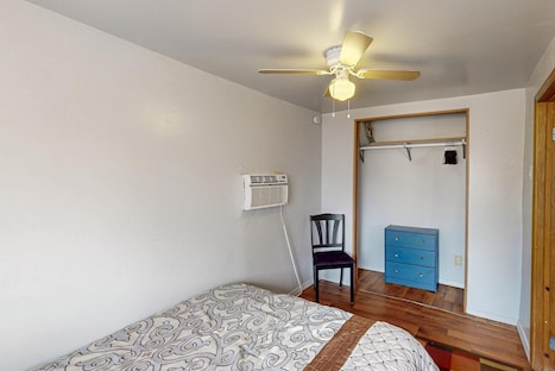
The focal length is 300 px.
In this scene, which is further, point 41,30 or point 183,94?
point 183,94

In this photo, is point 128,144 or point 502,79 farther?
point 502,79

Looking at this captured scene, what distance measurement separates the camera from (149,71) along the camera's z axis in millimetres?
1899

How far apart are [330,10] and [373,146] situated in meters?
2.82

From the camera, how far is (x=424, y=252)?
12.3ft

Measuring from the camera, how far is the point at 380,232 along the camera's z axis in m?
4.39

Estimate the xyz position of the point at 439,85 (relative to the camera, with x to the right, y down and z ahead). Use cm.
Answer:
(145, -91, 275)

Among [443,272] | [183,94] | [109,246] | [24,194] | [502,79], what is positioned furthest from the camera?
[443,272]

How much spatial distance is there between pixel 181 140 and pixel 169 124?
0.15 m

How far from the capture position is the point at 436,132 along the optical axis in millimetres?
3911

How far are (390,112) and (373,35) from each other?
191cm

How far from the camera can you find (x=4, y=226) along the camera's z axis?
1306 millimetres

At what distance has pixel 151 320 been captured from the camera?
1.86 metres

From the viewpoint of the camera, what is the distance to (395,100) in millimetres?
3306

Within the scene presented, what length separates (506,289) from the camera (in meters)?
3.07

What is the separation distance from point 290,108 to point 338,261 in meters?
1.76

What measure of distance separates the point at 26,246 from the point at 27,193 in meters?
0.25

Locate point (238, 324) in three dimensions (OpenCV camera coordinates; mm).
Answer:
(-241, 828, 1835)

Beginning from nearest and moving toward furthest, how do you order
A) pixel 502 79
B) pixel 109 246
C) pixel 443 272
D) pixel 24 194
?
pixel 24 194
pixel 109 246
pixel 502 79
pixel 443 272

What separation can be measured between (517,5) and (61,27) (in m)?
2.25

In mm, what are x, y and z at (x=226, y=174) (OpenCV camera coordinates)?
(-446, -103, 2563)

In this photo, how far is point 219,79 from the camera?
2.45 metres

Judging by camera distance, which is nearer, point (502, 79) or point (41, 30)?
point (41, 30)
